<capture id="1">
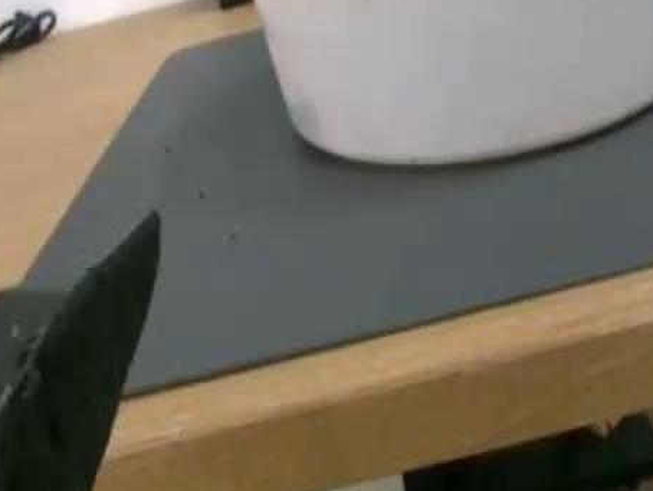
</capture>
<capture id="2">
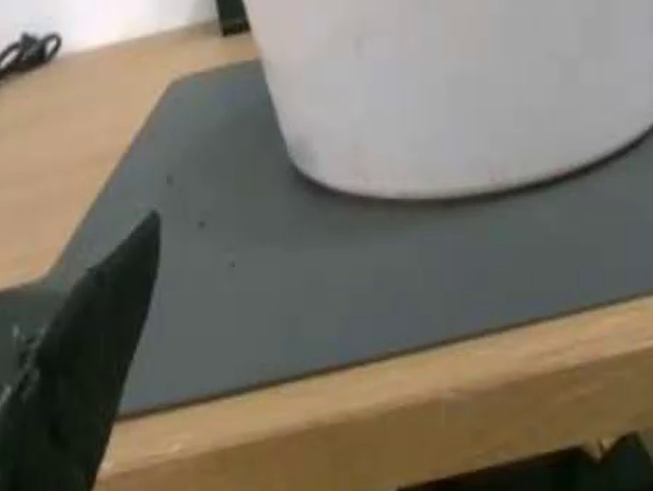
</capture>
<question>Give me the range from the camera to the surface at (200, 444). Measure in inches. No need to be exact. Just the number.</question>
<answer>9</answer>
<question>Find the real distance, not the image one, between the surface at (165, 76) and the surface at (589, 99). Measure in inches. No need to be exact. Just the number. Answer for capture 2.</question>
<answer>17</answer>
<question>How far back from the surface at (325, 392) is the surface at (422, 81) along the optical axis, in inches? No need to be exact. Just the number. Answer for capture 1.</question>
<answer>2</answer>
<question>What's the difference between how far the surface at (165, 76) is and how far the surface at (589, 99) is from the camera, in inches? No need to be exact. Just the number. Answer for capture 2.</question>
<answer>13</answer>
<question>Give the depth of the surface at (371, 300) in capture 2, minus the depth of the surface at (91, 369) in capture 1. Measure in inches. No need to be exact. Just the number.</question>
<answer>6</answer>
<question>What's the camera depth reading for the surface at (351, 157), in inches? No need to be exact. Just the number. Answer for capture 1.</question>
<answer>11</answer>
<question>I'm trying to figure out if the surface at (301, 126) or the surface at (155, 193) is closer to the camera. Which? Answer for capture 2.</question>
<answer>surface at (301, 126)</answer>
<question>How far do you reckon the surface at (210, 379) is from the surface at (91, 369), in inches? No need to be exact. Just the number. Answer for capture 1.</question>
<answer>5</answer>
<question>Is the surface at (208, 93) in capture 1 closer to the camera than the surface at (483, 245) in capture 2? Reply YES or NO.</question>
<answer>NO.</answer>
